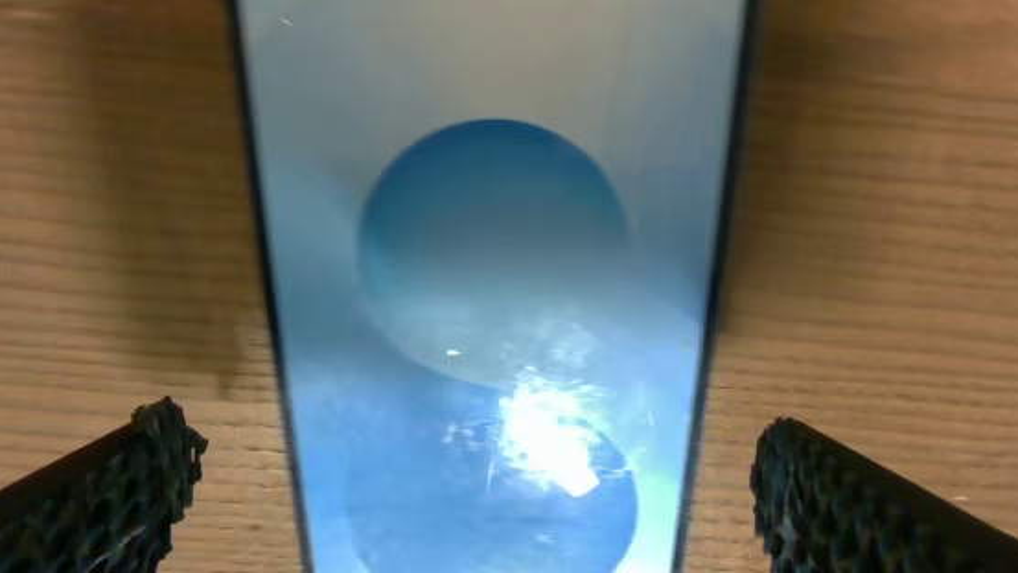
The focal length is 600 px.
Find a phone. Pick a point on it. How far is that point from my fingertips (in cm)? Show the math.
Where the fingertips would meet: at (468, 454), depth ≈ 9.5 cm
Phone: at (492, 59), depth ≈ 8.6 cm
Forward = object depth - fingertip depth = 8.6 - 9.5 = -0.9 cm
Right of the fingertips ≈ 0.4 cm
Down from the fingertips ≈ -6.0 cm
Total distance = √(forward² + right² + down²) = √((-0.9)² + 0.4² + (-6.0)²) = 6.1 cm
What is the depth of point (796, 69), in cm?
9.7
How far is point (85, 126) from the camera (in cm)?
9.6
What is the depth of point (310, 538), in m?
0.115
